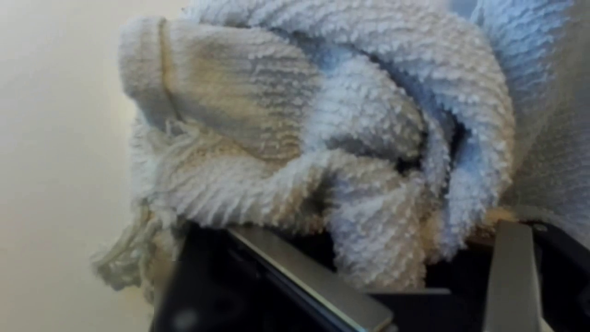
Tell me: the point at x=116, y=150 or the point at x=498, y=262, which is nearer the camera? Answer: the point at x=498, y=262
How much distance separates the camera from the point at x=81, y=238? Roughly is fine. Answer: 13cm
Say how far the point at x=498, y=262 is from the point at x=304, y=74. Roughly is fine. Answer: 7cm
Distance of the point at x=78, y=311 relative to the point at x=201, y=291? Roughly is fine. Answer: 7cm
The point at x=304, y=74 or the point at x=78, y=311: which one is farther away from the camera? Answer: the point at x=78, y=311
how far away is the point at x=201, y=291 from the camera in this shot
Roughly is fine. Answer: 9cm
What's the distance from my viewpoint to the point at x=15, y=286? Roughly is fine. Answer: 12cm
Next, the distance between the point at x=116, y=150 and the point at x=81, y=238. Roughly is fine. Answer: 4cm
